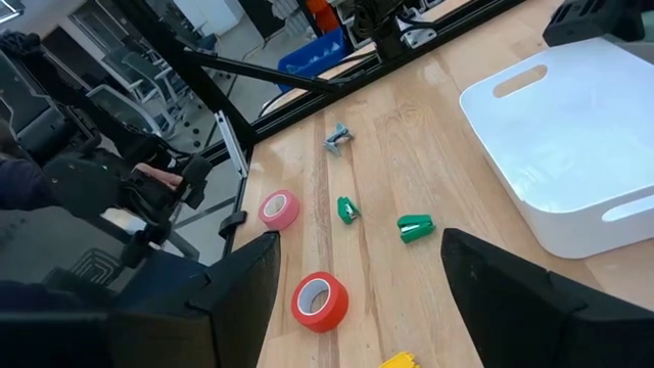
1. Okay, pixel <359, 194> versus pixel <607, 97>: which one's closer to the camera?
Pixel <607, 97>, it seems.
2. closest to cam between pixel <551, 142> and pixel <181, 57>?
Going with pixel <551, 142>.
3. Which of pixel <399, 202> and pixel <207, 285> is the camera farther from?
Pixel <399, 202> is deeper.
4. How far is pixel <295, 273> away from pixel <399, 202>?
They're about 6.4 in apart.
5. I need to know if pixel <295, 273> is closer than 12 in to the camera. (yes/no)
no
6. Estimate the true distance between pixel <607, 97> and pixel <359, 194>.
Best guess: 11.6 in.
